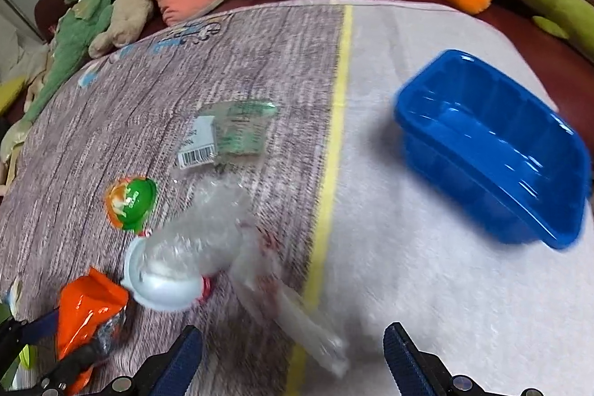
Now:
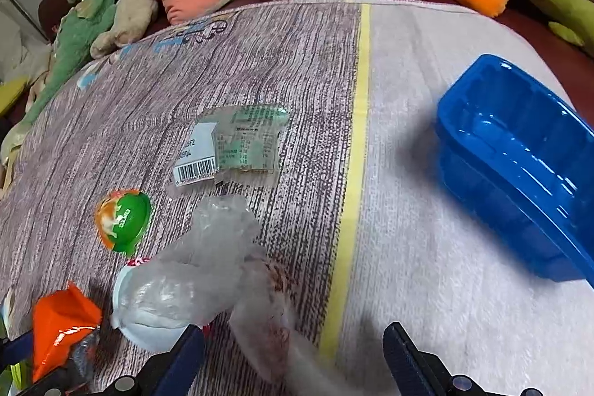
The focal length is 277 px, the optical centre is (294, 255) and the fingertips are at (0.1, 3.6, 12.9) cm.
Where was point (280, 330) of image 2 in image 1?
[271, 277]
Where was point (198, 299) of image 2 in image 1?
[204, 252]
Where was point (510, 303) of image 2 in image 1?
[473, 263]
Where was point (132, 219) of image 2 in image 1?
[140, 201]
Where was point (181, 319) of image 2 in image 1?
[189, 271]
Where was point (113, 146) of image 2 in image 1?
[119, 139]
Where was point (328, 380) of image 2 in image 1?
[313, 321]
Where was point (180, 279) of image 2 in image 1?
[188, 237]
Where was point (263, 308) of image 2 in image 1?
[257, 261]
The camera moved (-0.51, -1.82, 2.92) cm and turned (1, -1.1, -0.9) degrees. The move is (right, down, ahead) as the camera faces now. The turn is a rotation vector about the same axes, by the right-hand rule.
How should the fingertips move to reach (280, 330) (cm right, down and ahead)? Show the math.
Same point in image 1: (271, 277)
Lens distortion: small
Corrected for the turn = (271, 277) rotated by (-1, 1.1, 0.9) degrees = (276, 282)
Parallax in y = 282 − 330 = -48 px
Pixels from centre = 282 − 255 = 27 px
Depth = (focal length × move down − pixels from centre × move ahead) ÷ parallax = (277 × (-1.82) − 27 × 2.92) ÷ (-48) = (-504.14 − 78.84) ÷ (-48) = -582.98 ÷ (-48) = 12.1 cm
Right of the camera = (x − centre x) × depth ÷ focal length = (280 − 294) × 12.1 ÷ 277 = -0.6 cm
Down from the camera = (y − centre y) × depth ÷ focal length = (330 − 255) × 12.1 ÷ 277 = 3.3 cm
Offset = (right, down, depth) − fingertips = (-0.6, 3.3, 12.1) − (0.1, 3.6, 12.9) = (-0.7, -0.3, -0.8) cm
Is that point where the fingertips would close? yes
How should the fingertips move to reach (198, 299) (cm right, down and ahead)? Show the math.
Same point in image 1: (204, 252)
Lens distortion: small
Corrected for the turn = (204, 252) rotated by (-1, 1.1, 0.9) degrees = (210, 255)
Parallax in y = 255 − 299 = -44 px
Pixels from centre = 255 − 255 = 0 px
Depth = (focal length × move down − pixels from centre × move ahead) ÷ parallax = (277 × (-1.82) − 0 × 2.92) ÷ (-44) = (-504.14 − 0) ÷ (-44) = -504.14 ÷ (-44) = 11.5 cm
Right of the camera ≈ -4.2 cm
Down from the camera ≈ 1.9 cm
Offset = (right, down, depth) − fingertips = (-4.2, 1.9, 11.5) − (0.1, 3.6, 12.9) = (-4.3, -1.7, -1.4) cm
Is that point where the fingertips would close? no
